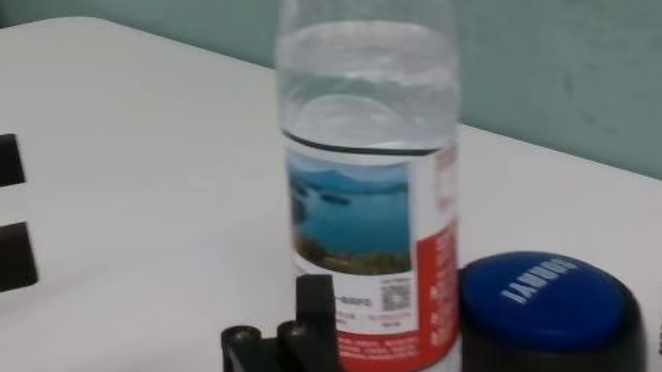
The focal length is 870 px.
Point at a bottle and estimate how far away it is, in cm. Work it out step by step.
Position in the image: (372, 142)
Edges: (278, 105), (460, 105)
Apparent span = 460 - 278 = 182 px
True span ≈ 6.2 cm
Distance = focal length * true span / apparent span = 870 * 6.2 / 182 = 29.6 cm
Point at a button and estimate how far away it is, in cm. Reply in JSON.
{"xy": [549, 299], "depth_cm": 31.8}
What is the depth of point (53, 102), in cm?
80.2
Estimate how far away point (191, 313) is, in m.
0.454
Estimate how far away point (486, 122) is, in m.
0.641
